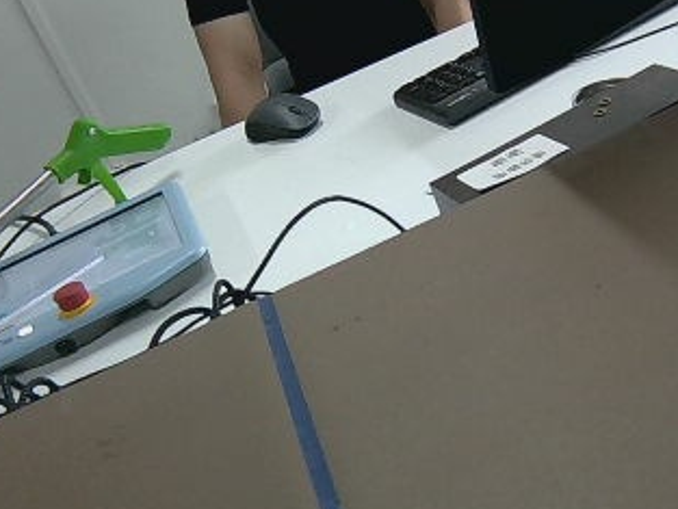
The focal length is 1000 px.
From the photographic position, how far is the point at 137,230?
1.06 m

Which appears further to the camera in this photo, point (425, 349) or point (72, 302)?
point (72, 302)

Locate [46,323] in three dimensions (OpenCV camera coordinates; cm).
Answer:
(-26.2, 6.3, 94.1)

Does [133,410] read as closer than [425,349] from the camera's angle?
No

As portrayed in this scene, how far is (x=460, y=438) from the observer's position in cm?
46.9

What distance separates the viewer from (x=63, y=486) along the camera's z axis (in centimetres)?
56.7

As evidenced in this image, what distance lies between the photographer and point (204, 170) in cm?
122.4

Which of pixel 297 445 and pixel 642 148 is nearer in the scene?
pixel 297 445

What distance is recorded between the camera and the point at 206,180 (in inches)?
46.93

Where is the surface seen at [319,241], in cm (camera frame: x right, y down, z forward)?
(-1.8, -1.2, 94.3)

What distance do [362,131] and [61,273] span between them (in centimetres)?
35.9

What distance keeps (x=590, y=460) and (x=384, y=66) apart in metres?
0.95

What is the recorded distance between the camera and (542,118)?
99.2cm

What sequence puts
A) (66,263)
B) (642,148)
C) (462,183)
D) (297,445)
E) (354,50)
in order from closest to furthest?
(297,445) → (642,148) → (462,183) → (66,263) → (354,50)

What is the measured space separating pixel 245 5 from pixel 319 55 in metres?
0.13

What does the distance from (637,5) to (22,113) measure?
6.547 ft

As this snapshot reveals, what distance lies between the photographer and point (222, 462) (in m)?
0.53

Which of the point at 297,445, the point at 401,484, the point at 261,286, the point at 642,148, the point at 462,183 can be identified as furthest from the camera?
the point at 261,286

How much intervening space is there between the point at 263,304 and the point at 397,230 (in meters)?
0.27

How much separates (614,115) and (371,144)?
36.6cm

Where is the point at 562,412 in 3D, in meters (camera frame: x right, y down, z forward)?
(0.103, 0.074, 0.456)

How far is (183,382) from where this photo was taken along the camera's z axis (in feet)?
2.01

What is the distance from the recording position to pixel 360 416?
0.51 meters
